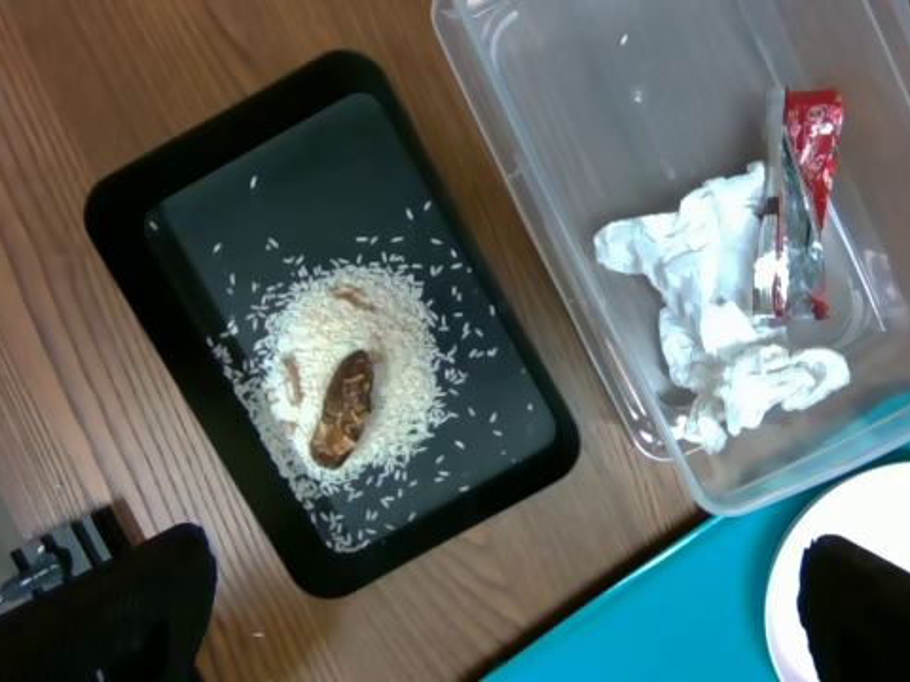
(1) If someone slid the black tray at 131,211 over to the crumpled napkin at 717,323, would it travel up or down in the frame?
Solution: Down
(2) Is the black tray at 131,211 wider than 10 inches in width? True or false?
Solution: False
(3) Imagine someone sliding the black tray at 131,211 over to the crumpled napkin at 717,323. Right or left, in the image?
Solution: Right
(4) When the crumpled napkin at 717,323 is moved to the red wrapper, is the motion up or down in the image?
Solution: Up
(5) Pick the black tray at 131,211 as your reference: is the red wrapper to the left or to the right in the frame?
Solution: Right
